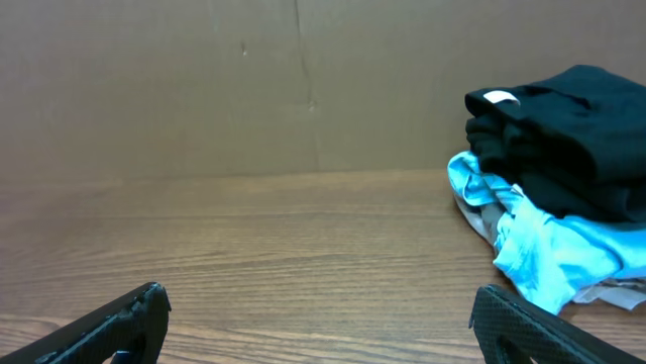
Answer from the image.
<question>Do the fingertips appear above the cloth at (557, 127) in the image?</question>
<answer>No.</answer>
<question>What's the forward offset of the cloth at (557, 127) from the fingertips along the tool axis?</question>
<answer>Around 206 mm to go.</answer>
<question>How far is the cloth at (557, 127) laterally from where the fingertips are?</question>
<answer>Roughly 205 mm to the right for the cloth at (557, 127).</answer>
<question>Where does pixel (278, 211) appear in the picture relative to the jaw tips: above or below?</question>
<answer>Pixel (278, 211) appears above the jaw tips in the picture.</answer>
